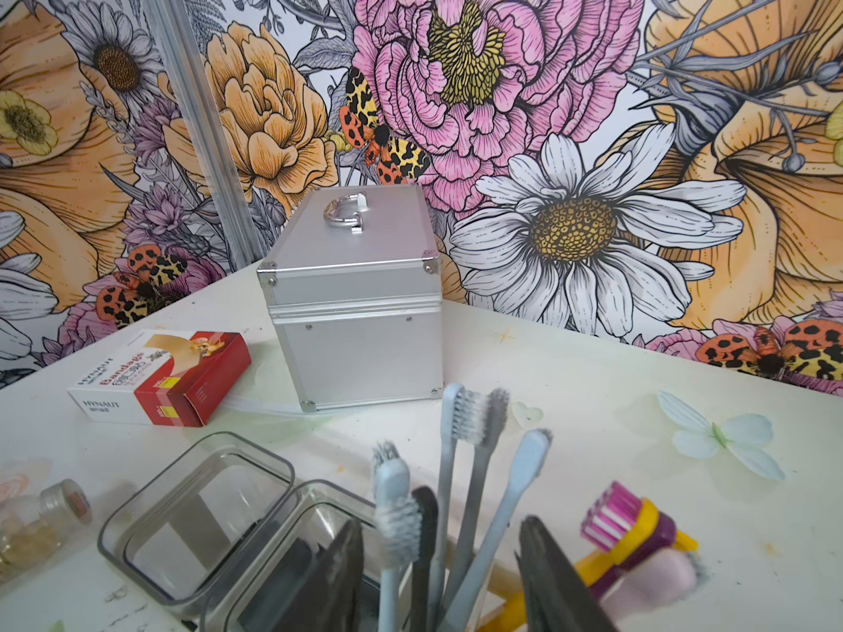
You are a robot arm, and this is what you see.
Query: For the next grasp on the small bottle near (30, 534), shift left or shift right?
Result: Left
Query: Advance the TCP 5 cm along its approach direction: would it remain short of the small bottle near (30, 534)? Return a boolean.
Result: True
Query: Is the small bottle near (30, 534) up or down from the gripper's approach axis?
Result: Down
